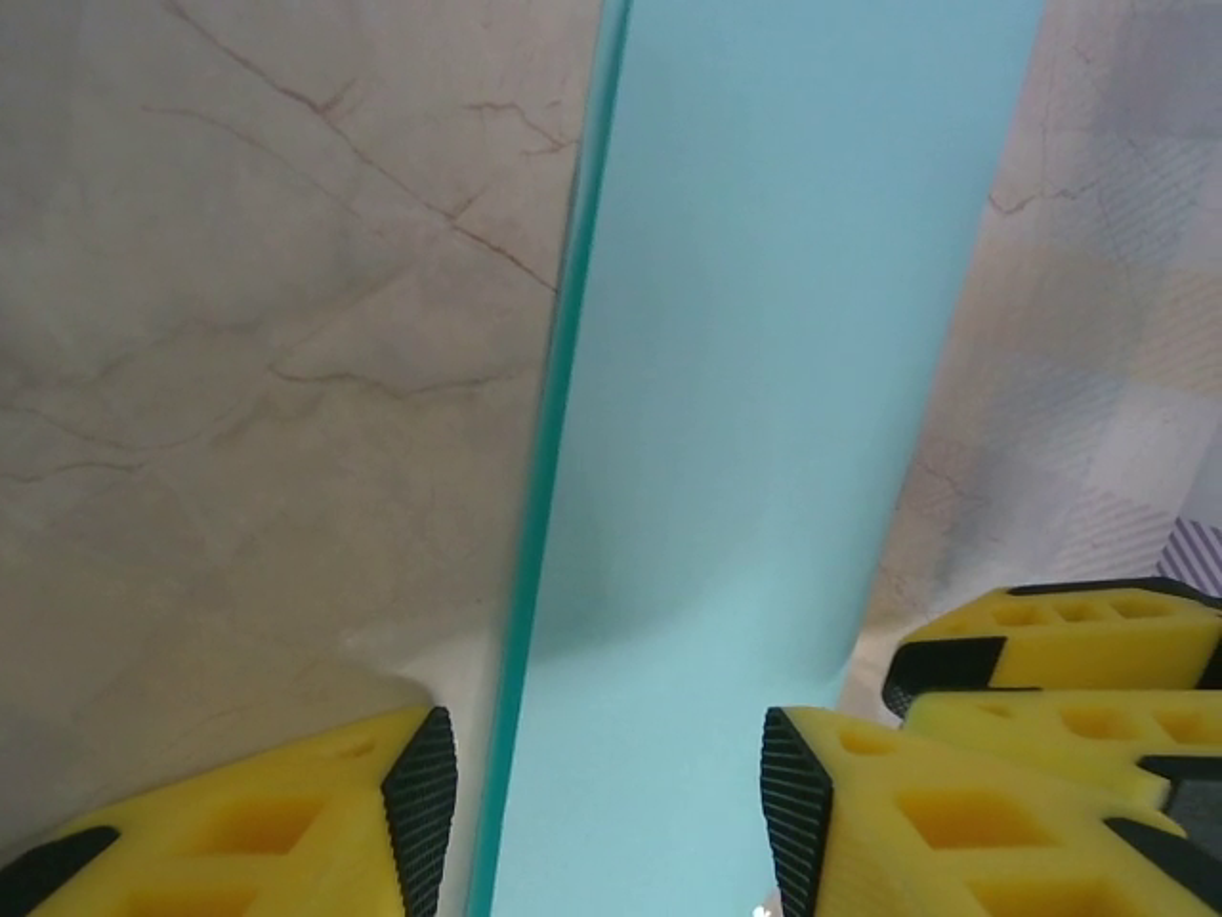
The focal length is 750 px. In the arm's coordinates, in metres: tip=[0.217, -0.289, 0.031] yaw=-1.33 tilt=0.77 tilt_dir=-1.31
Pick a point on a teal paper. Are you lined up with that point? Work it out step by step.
Teal paper: at (804, 148)
Going straight down, the gripper lands at: (534, 688)
Gap right in the image ≈ 0.049 m
Gap up in the image ≈ 0.066 m
Image right, in the arm's axes = (cos(yaw), sin(yaw)) = (cos(-1.33), sin(-1.33)) = (0.238, -0.971)
Image up, in the arm's axes = (-sin(yaw), cos(yaw)) = (0.971, 0.238)
Move = gap right × image right + gap up × image up = 0.049 × (0.238, -0.971) + 0.066 × (0.971, 0.238) = (0.076, -0.032) m
New position = tip + move = (0.217, -0.289) + (0.076, -0.032) = (0.293, -0.321) m
Length of the move = √(0.076² + (-0.032)²) = 0.082 m
Lined up (within 0.02 m)? 0.082 ≥ 0.02, so no
